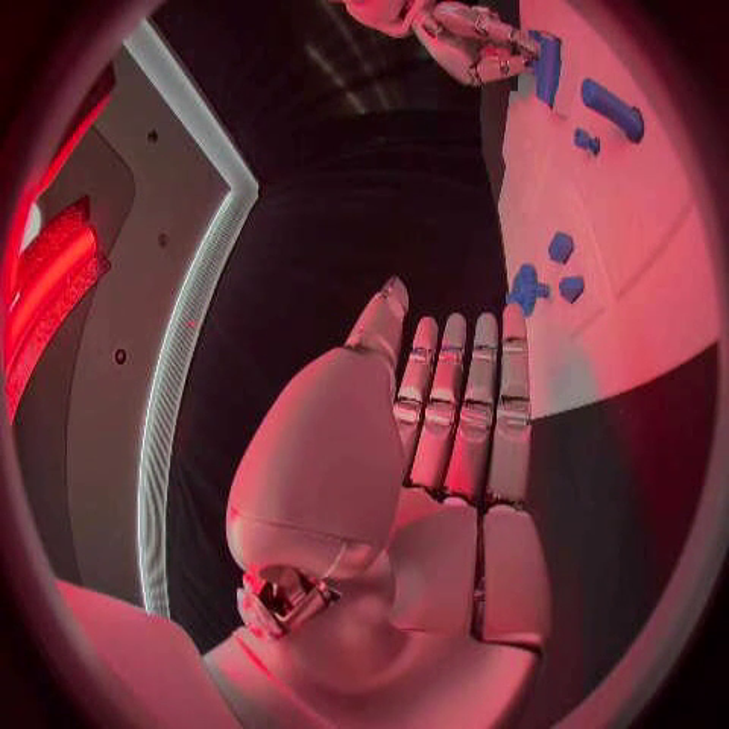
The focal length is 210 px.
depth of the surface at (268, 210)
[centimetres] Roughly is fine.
120 centimetres.
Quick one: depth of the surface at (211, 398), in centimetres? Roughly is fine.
86 centimetres.
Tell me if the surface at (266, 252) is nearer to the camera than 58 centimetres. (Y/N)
N.
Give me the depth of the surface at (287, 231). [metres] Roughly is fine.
0.99 metres.
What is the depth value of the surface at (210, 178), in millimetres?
961 millimetres.
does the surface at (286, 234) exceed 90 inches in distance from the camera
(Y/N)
N.
